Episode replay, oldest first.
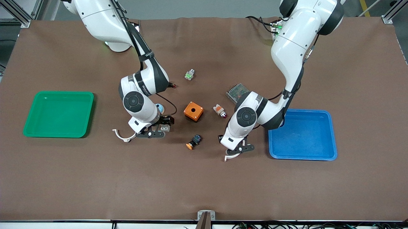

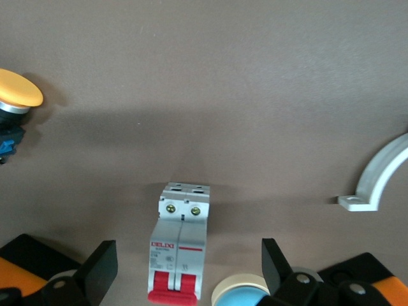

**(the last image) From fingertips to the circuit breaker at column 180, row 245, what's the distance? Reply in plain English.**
Distance is 0.8 centimetres.

